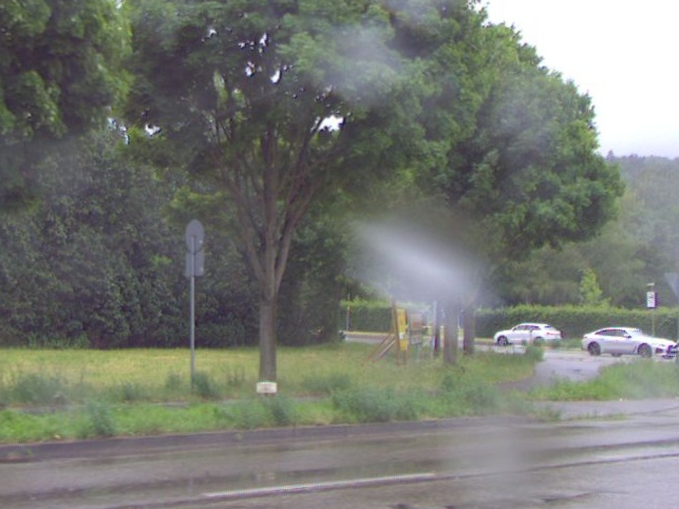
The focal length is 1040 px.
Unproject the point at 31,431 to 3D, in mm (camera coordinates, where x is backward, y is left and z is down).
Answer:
(-12098, 3691, 2050)

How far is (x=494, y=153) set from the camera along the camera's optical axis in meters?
29.5

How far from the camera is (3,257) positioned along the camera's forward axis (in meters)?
48.1

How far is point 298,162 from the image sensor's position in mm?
24714

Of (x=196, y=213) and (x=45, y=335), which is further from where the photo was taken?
(x=45, y=335)

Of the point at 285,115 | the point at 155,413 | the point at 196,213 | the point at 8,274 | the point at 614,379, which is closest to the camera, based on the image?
the point at 155,413

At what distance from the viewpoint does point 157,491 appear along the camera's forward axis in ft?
30.2

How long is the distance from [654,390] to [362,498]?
18.3 meters

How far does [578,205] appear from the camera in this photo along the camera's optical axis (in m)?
38.8

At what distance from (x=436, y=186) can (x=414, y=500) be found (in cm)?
1900

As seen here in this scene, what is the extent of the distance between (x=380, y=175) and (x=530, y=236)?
60.3 feet

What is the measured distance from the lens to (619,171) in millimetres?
38366

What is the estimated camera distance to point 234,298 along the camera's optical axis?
5708cm

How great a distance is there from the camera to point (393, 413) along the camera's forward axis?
1633 cm

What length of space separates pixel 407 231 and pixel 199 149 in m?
8.58

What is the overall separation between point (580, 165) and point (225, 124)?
60.6 ft

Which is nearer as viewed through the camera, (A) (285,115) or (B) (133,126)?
(A) (285,115)

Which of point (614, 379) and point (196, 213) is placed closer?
point (196, 213)

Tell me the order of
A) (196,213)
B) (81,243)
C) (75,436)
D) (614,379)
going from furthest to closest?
(81,243), (614,379), (196,213), (75,436)

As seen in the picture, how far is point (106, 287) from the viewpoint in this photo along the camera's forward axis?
5082cm

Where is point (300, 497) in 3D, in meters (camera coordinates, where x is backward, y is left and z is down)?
(-9.07, 0.34, 2.02)

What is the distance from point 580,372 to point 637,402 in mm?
5560

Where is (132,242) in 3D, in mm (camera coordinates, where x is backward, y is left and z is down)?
(-55699, 11090, -706)
